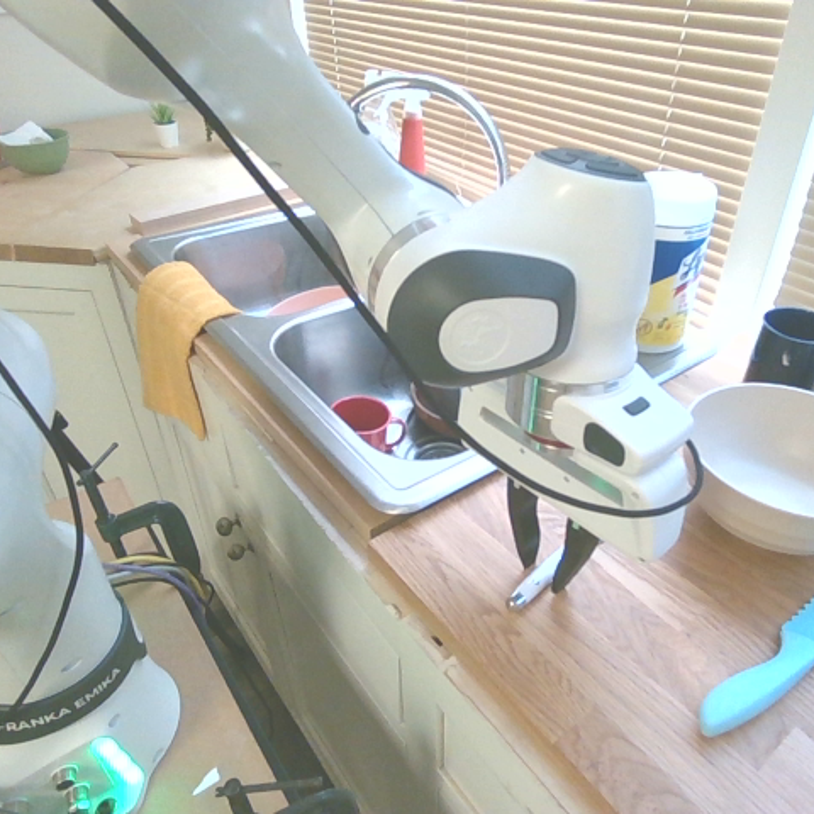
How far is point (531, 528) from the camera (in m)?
0.576
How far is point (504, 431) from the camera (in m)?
0.526
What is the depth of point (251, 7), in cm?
28.6
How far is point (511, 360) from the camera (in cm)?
38.2
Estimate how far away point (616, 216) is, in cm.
37.2
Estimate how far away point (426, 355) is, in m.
0.373
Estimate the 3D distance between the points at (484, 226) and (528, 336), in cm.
6.5
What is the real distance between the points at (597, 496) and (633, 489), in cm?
4.3
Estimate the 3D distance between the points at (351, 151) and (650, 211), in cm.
18.5
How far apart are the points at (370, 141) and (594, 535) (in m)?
0.315
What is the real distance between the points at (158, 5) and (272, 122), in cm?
13.4
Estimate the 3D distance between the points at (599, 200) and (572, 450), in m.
0.177
